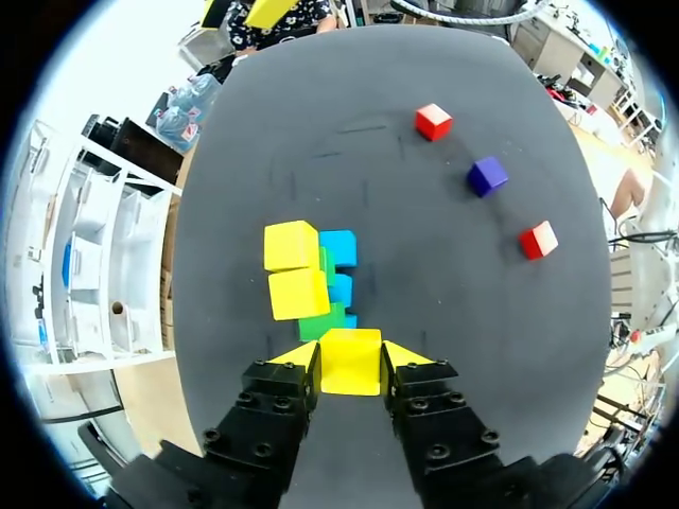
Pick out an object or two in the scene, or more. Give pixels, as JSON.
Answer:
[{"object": "green cube", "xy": [325, 319]}]

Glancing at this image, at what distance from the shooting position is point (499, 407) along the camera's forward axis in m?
0.169

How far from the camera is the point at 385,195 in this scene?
22.7cm

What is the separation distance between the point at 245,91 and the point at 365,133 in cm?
28.3

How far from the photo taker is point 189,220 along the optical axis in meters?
0.272

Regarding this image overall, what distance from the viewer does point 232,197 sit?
262mm

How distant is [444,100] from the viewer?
0.233 meters

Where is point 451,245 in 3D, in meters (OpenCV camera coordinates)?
(0.102, -0.014, 0.208)

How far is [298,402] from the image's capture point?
2.33 inches

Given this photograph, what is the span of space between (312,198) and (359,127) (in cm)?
11.1

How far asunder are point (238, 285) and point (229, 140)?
233 millimetres

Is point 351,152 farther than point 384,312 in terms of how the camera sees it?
Yes

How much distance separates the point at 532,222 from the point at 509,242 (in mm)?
46

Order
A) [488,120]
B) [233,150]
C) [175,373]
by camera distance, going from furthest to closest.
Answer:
[175,373] > [233,150] > [488,120]

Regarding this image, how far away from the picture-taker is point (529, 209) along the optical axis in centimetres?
19.6

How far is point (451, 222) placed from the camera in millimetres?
211

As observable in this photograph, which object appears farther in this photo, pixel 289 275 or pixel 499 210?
pixel 499 210

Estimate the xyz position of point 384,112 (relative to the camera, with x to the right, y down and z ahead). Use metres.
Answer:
(0.045, -0.190, 0.243)
